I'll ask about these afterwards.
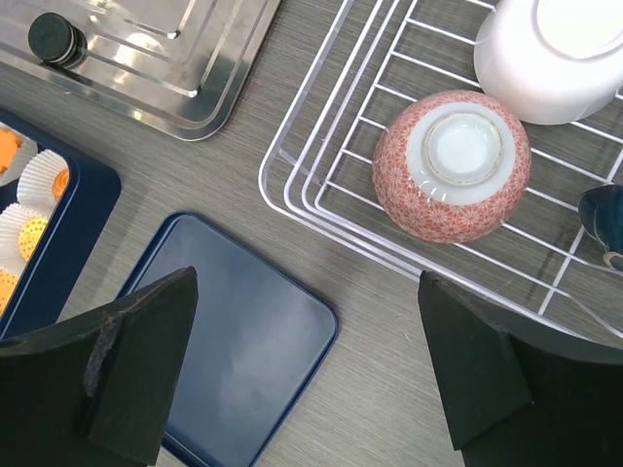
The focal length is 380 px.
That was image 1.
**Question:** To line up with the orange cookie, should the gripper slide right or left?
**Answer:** left

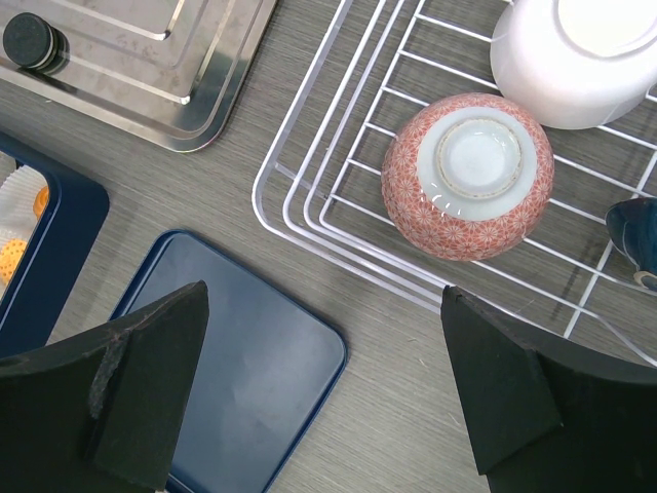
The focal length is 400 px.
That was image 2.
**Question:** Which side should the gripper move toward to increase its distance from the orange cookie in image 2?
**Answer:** right

